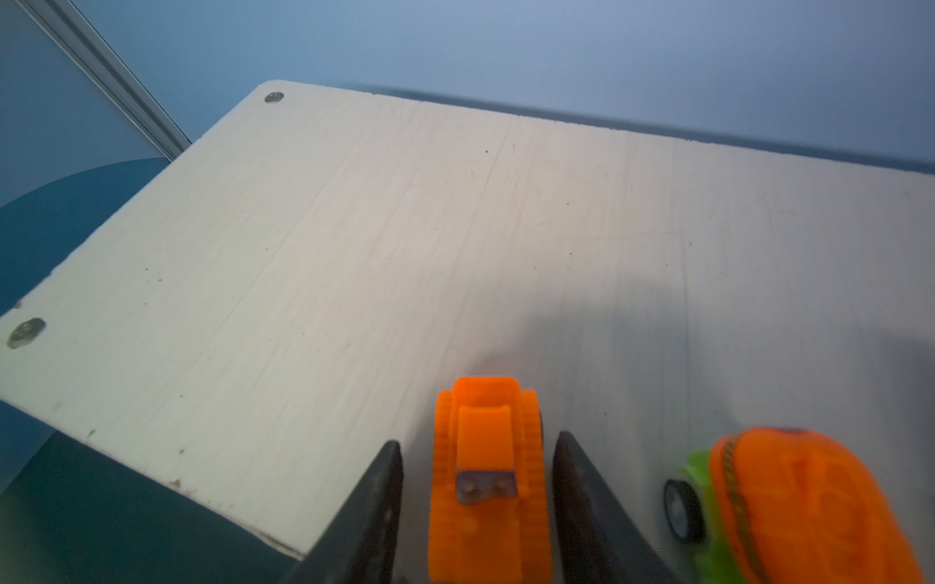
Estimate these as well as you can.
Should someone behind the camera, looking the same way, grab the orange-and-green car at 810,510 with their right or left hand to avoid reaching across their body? right
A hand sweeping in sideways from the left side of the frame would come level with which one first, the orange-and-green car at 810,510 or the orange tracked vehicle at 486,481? the orange tracked vehicle
